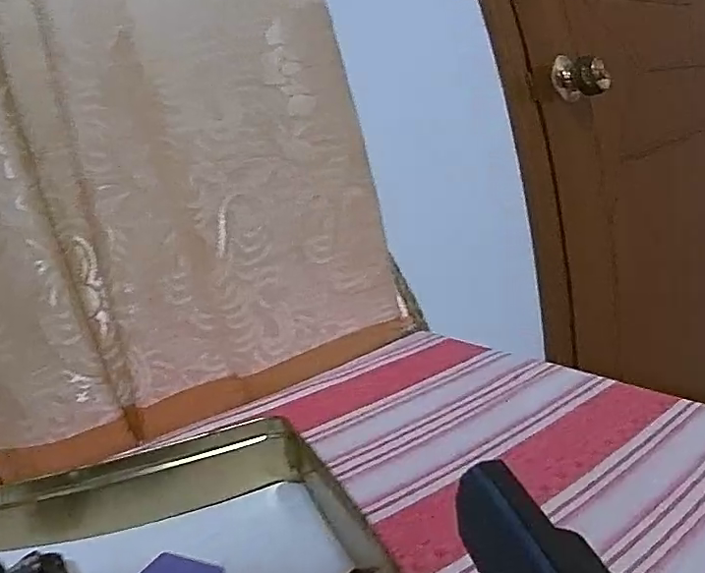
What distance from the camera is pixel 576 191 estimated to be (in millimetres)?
755

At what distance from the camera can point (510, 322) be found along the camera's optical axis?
71.3 cm

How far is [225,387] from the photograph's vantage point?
452 millimetres

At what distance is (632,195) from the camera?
0.827 metres

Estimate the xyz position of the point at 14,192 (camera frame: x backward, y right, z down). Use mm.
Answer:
(-335, -211, -62)

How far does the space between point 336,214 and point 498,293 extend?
29.4 centimetres

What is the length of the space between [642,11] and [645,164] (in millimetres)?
252

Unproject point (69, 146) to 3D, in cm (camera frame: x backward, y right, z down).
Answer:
(-35.2, -17.9, -9.2)

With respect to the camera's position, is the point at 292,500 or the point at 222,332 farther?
the point at 222,332

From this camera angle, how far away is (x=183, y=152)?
1.304 ft

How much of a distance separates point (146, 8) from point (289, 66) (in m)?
0.115

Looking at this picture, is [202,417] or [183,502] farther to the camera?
[202,417]

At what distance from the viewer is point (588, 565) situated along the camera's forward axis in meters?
0.079

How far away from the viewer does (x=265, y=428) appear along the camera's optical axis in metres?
0.315

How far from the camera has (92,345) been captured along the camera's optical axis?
389mm

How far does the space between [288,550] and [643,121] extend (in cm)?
83.4

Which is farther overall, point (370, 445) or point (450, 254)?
point (450, 254)

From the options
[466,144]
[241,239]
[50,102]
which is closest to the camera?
[50,102]

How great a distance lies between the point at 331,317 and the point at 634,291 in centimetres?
57.2

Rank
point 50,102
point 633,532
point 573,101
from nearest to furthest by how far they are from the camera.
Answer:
point 633,532
point 50,102
point 573,101

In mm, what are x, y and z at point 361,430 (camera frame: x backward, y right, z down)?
(-395, 8, 95)

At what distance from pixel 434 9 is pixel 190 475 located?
21.23 inches

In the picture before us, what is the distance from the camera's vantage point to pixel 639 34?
82.4 centimetres
